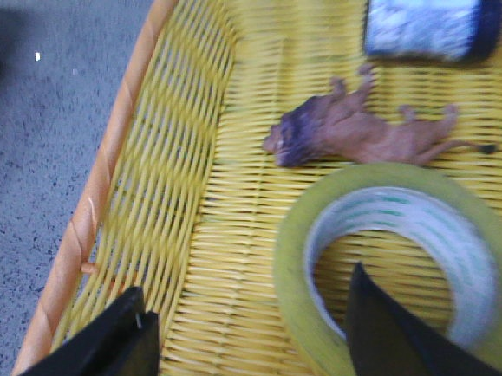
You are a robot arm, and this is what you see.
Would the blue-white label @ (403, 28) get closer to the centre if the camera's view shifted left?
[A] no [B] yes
[A] no
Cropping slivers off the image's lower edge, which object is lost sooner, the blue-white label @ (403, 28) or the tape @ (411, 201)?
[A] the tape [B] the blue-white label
[A] the tape
